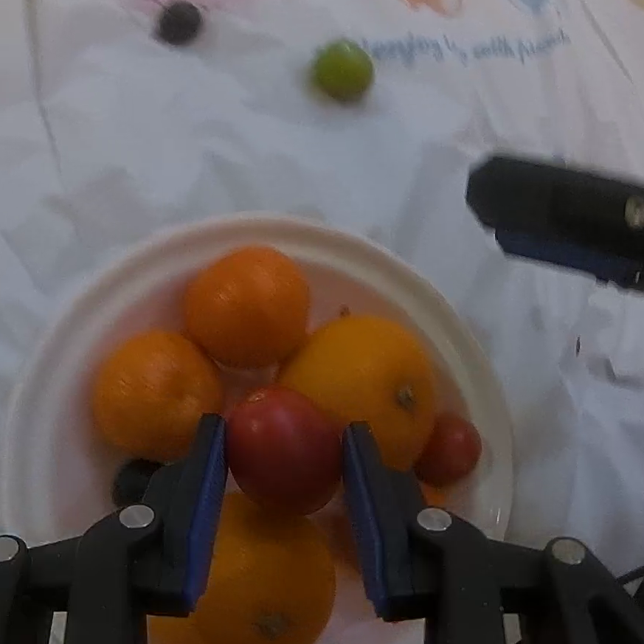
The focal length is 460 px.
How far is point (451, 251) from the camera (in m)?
0.215
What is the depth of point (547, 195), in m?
0.084
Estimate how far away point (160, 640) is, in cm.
12.8
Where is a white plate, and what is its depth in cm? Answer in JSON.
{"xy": [57, 468], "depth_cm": 13.2}
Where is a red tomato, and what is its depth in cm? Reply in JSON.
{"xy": [282, 445], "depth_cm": 11.0}
